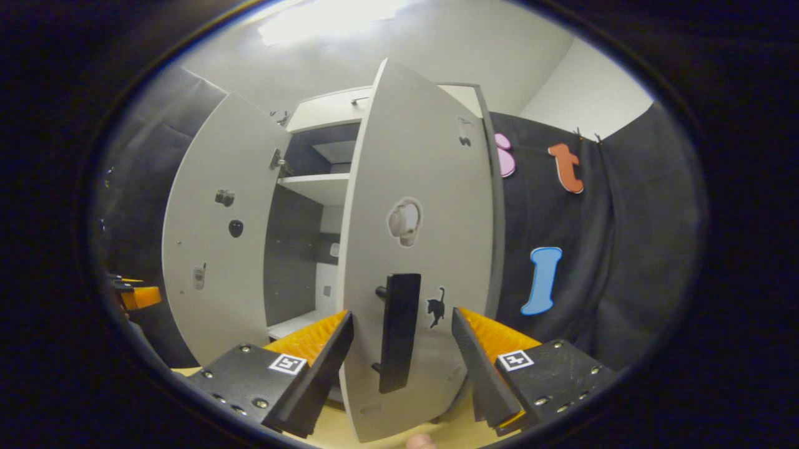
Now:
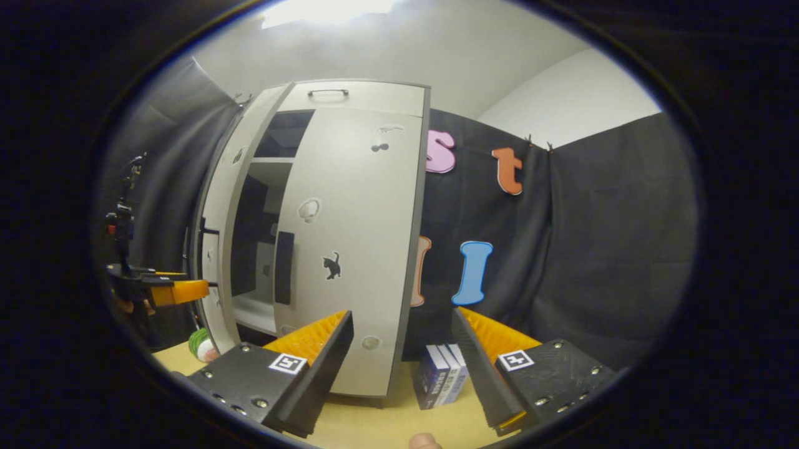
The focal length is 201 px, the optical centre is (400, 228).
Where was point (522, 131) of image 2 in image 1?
[569, 125]
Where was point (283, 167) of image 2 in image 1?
[338, 184]
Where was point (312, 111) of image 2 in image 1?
[358, 121]
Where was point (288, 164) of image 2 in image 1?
[343, 181]
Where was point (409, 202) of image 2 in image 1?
[489, 213]
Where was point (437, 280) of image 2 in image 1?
[508, 291]
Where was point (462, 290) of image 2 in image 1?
[532, 299]
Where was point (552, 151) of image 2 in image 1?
[602, 143]
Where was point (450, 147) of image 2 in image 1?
[507, 148]
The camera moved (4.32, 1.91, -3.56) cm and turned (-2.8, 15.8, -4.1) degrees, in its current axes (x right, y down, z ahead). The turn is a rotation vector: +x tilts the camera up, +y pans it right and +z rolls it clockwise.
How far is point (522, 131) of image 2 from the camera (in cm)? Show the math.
Match in image 1: (569, 125)
Lens distortion: too large to triangulate
Estimated depth ≈ 113.7 cm
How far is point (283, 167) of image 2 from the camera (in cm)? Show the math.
Match in image 1: (338, 184)
Lens distortion: too large to triangulate
Estimated depth ≈ 41.4 cm
